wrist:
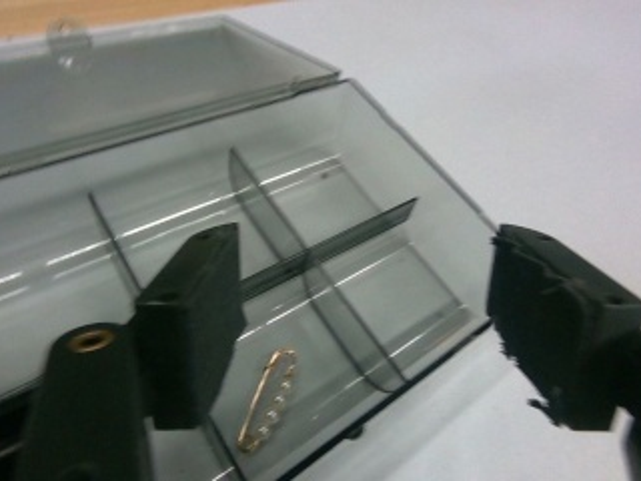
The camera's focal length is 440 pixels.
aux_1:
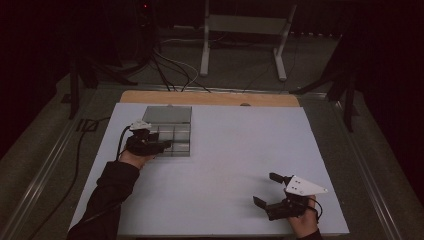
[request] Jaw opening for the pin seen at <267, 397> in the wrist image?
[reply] 0.012 metres
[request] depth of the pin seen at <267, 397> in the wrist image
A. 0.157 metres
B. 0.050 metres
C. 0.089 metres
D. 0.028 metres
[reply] A
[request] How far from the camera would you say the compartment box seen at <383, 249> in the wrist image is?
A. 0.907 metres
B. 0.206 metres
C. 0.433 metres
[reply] B
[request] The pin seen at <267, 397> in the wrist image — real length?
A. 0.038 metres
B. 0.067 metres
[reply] A
